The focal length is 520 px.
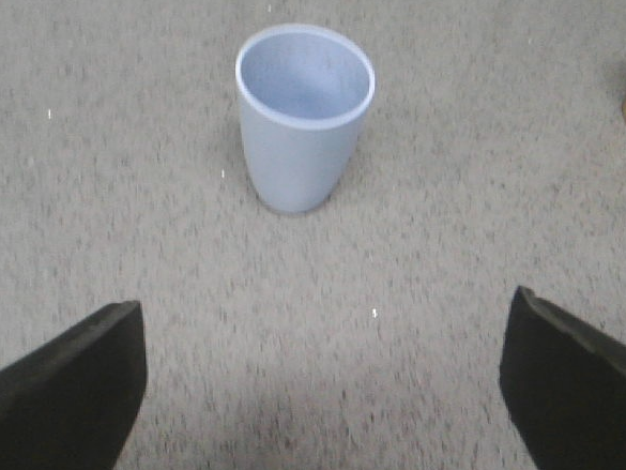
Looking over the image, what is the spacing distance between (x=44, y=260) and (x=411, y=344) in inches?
9.20

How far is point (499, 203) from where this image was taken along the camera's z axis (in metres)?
0.394

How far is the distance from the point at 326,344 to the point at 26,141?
0.836 ft

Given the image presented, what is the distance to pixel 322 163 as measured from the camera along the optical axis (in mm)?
306

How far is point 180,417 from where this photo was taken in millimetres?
294

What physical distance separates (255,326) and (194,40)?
263mm

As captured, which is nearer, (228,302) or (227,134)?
(228,302)

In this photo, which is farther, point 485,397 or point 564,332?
point 485,397

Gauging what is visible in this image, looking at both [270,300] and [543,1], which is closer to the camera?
[270,300]

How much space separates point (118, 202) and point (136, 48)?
0.153 m

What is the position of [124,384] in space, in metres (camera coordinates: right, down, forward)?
(-0.033, 0.026, 0.095)

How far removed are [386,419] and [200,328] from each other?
0.121m

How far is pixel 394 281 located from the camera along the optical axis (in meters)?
0.351

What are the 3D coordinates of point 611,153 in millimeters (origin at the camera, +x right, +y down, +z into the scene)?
(249, -68, 433)

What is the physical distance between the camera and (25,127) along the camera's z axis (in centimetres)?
38.2

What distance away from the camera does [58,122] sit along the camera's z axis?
0.387 meters

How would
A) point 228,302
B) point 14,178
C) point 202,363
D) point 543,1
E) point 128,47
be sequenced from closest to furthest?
point 202,363 → point 228,302 → point 14,178 → point 128,47 → point 543,1

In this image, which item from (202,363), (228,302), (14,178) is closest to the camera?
(202,363)

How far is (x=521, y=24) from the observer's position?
51.4cm

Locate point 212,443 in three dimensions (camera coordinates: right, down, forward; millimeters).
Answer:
(-54, 111, 289)

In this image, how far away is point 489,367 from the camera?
32.8cm

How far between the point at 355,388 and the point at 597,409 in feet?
0.802

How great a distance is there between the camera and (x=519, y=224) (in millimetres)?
386
